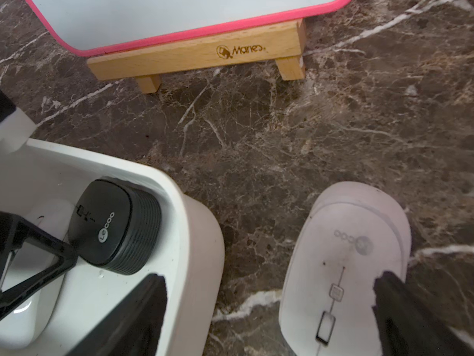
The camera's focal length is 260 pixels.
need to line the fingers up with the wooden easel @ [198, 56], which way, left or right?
Left.
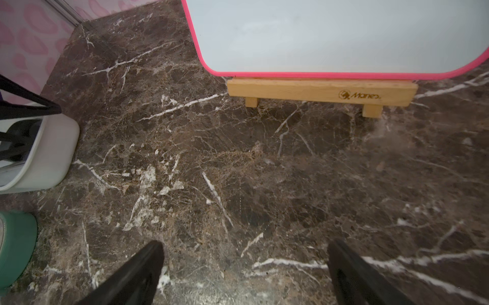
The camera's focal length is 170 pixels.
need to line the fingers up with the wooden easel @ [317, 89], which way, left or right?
Right.
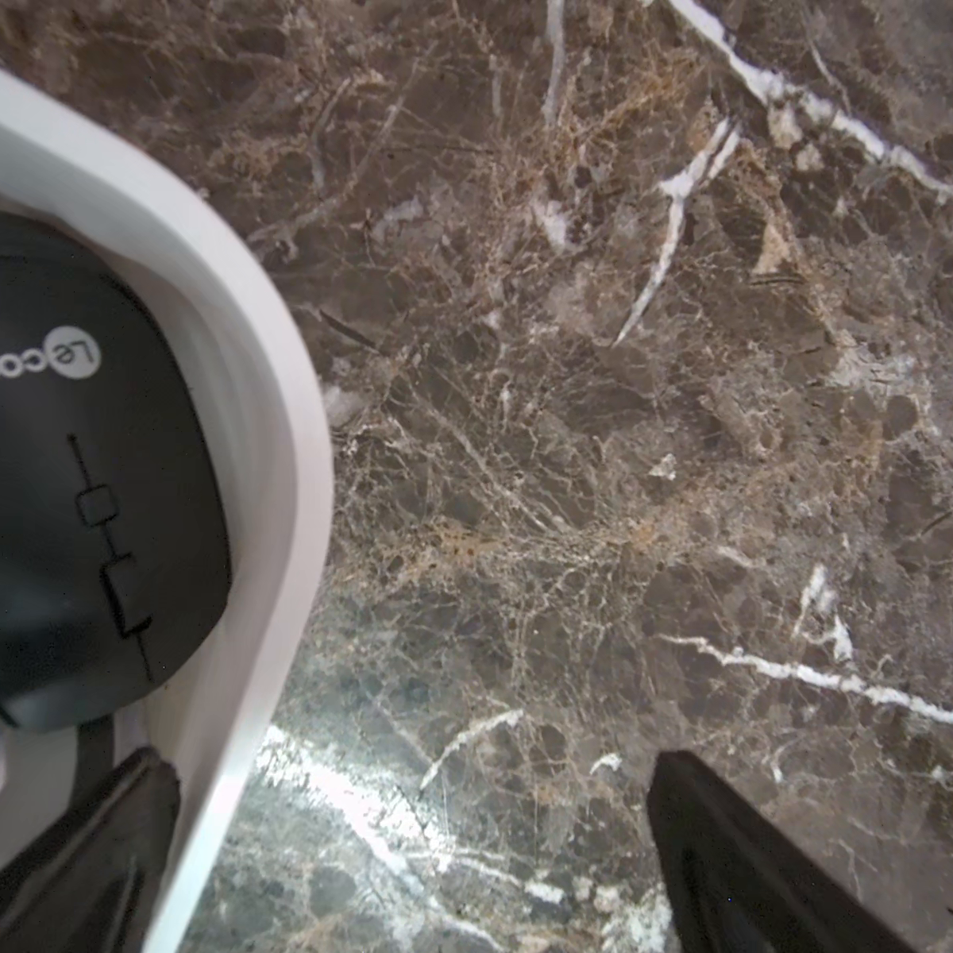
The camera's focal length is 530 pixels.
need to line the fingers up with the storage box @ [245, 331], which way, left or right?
Left.
